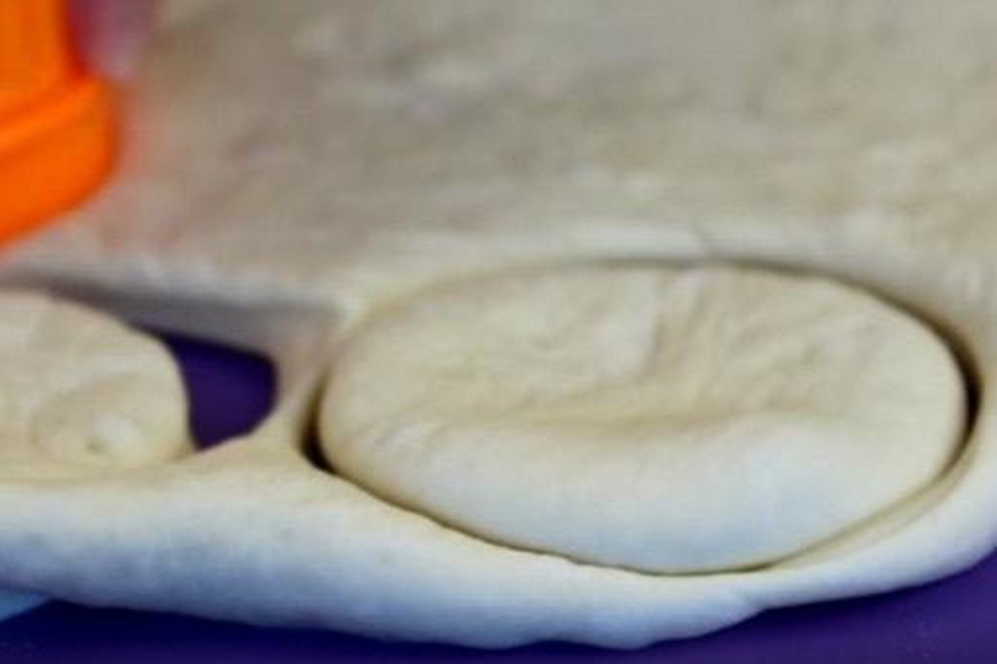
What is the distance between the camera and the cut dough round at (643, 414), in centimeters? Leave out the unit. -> 40.9
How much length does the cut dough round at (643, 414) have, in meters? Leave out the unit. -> 0.074
